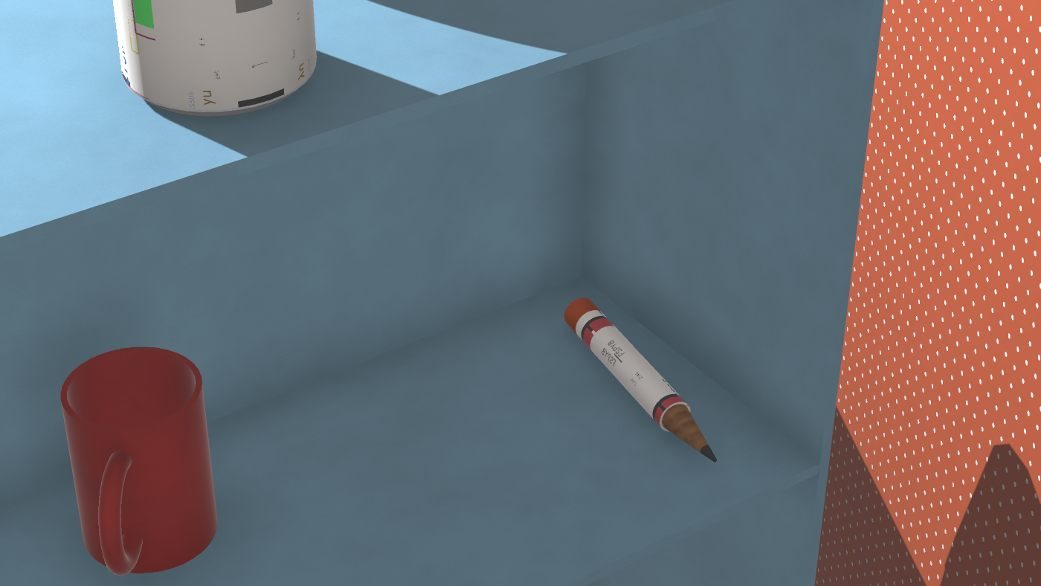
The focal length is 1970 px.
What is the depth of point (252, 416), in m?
1.040
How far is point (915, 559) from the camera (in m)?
1.742
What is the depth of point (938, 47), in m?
1.569
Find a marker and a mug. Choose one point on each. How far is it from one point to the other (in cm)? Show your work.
Marker: at (635, 373), depth ~ 104.5 cm
Mug: at (140, 463), depth ~ 90.3 cm
Offset in the image plane ~ 23.8 cm
Depth offset = 104.5 - 90.3 = 14.2 cm
Straight-line distance = sqrt(offset in the image plane**2 + depth offset**2) = sqrt(23.8**2 + 14.2**2) = 27.7 cm
